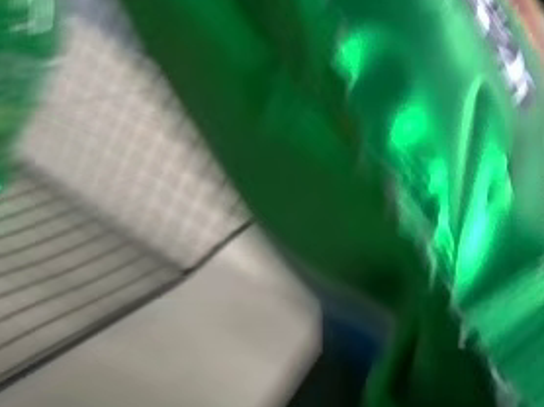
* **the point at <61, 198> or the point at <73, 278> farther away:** point at <61, 198>
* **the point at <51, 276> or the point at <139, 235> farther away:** point at <139, 235>
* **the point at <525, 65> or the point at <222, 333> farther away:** point at <222, 333>
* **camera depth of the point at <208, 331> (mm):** 434
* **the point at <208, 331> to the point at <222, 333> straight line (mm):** 8
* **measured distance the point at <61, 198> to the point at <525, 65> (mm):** 432
